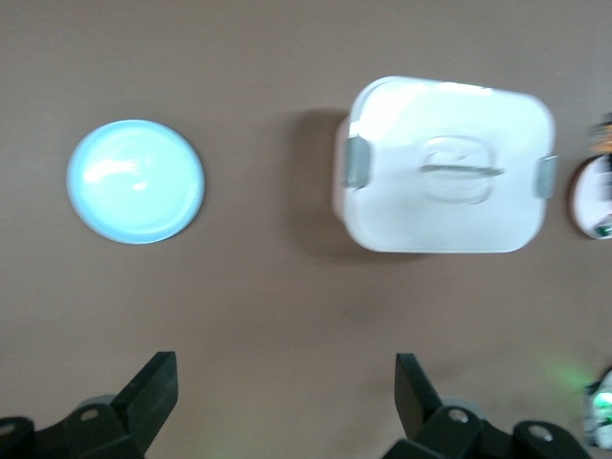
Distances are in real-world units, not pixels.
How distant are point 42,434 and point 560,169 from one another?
0.911 metres

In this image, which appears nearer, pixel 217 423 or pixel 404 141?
pixel 404 141

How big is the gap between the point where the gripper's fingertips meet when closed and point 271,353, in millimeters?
523

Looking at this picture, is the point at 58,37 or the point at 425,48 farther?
the point at 425,48

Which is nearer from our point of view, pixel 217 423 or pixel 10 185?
pixel 10 185

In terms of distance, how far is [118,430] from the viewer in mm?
96

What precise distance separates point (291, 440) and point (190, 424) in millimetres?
189

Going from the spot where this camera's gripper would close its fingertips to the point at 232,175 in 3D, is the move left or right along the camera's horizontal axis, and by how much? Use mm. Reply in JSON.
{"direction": "left", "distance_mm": 114}

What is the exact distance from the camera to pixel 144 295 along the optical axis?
1.958 ft

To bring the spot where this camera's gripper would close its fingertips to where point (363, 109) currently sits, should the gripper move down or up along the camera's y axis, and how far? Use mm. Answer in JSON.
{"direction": "up", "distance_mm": 225}

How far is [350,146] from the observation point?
1.613 ft

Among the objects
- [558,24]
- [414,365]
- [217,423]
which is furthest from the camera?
[558,24]

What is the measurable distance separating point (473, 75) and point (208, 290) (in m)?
0.620

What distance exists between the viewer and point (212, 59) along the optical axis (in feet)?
1.887

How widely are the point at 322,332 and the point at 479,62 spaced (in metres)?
0.580

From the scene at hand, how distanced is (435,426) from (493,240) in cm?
52.5

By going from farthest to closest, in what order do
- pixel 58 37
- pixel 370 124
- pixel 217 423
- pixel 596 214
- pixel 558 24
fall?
1. pixel 596 214
2. pixel 558 24
3. pixel 217 423
4. pixel 58 37
5. pixel 370 124

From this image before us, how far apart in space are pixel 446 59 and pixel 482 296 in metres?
0.467

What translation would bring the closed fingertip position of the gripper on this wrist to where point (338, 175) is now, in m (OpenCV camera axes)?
(0.059, -0.157, 0.443)

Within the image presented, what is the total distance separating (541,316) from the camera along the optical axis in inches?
31.65

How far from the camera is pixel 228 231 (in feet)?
2.021

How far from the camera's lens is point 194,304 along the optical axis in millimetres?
617

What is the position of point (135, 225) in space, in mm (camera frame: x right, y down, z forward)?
(-271, -13, 575)

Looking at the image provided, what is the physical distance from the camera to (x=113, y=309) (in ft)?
1.928

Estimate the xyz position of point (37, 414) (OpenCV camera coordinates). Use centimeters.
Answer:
(-42.8, 28.6, 58.1)

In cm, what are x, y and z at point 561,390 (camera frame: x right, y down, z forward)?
(58.3, 36.2, 84.7)

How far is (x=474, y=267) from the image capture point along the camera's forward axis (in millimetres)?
743
